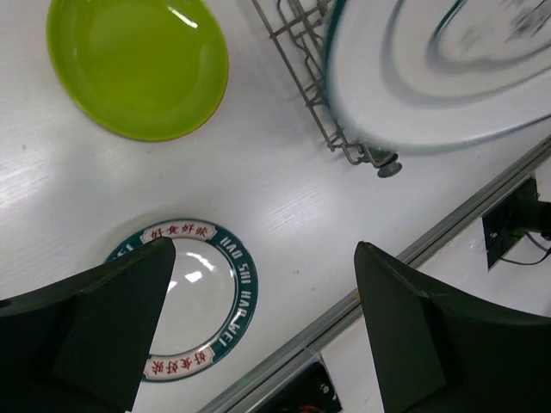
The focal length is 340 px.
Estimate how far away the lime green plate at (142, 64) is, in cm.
29.5
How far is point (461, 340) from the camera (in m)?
0.064
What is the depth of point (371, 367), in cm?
53.9
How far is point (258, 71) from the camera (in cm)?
38.1
